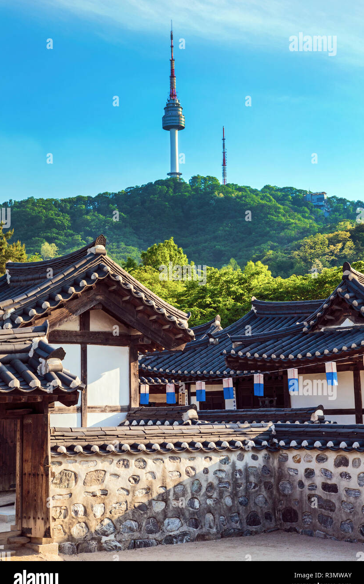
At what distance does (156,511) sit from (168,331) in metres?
5.60

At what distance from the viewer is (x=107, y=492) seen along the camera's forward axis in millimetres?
10559

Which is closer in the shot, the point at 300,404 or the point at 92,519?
the point at 92,519

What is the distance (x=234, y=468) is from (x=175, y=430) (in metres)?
1.53

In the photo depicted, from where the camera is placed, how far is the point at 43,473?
30.8ft

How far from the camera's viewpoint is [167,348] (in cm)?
1615

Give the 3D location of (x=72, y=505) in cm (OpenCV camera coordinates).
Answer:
(-185, 361, 1011)

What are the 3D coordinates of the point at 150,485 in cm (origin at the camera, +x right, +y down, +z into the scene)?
(-59, 361, 1110)

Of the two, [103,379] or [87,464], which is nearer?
[87,464]

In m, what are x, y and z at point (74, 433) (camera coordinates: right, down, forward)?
(-1.89, 2.49, 10.52)

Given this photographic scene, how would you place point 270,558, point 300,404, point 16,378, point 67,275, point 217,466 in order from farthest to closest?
point 300,404
point 67,275
point 217,466
point 270,558
point 16,378

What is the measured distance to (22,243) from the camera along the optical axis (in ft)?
262

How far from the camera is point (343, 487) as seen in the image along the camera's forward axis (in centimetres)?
1127

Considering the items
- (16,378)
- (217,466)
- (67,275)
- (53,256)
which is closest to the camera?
(16,378)

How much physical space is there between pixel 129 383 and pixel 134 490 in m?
4.63

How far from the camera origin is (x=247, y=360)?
20.1 meters

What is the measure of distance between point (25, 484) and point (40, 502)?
44 centimetres

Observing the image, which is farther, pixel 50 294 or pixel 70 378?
pixel 50 294

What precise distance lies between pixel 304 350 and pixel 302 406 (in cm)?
227

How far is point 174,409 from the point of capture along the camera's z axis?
47.8ft

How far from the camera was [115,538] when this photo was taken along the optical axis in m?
10.5

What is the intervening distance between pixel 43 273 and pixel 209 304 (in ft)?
107

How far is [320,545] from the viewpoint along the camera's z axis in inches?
430
